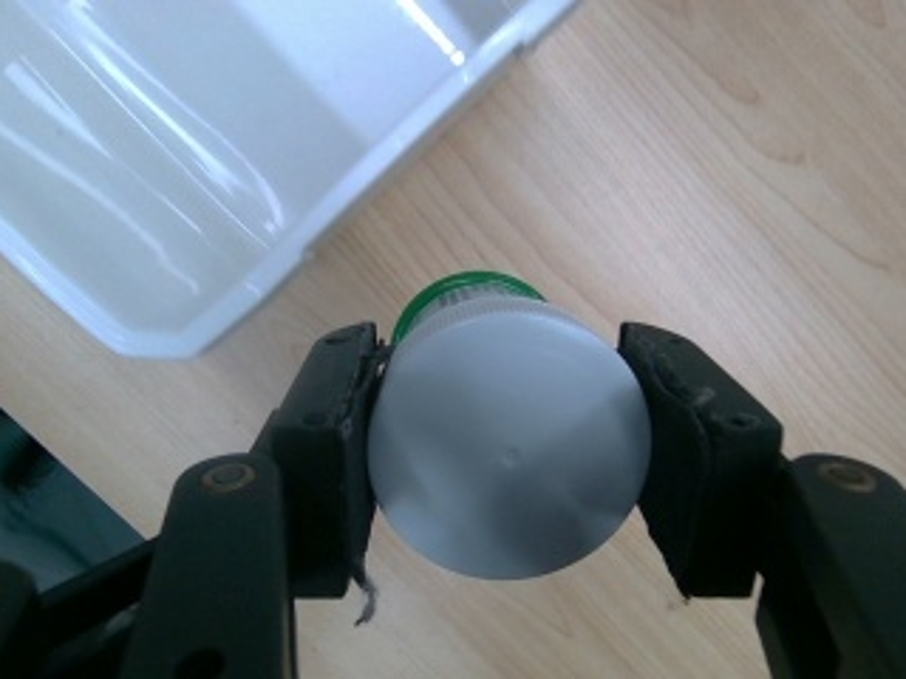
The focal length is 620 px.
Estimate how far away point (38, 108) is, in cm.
26.1
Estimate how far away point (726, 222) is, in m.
0.273
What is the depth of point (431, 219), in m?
0.272
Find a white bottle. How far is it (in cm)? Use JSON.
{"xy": [511, 420], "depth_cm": 8.5}
